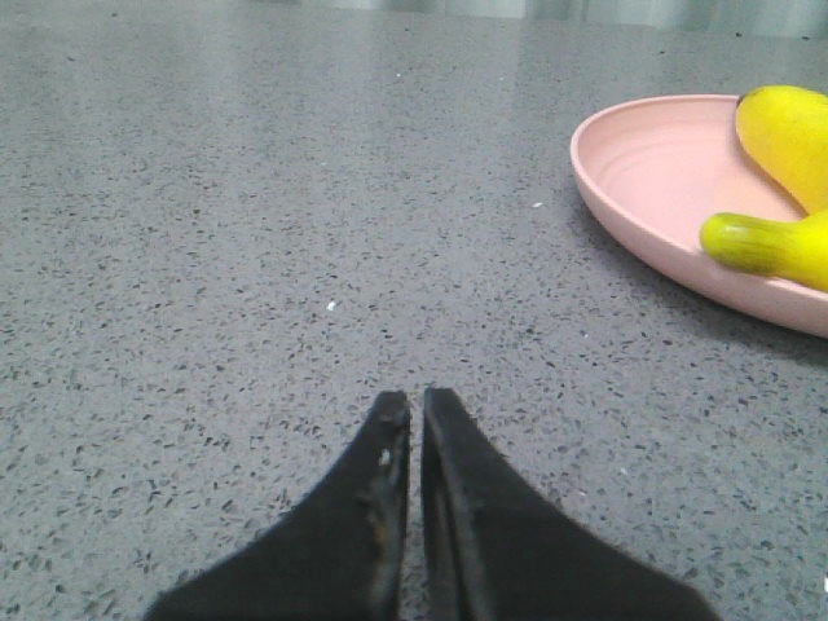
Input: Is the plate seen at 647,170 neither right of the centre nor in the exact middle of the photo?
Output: No.
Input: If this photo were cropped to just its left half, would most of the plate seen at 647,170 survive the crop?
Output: No.
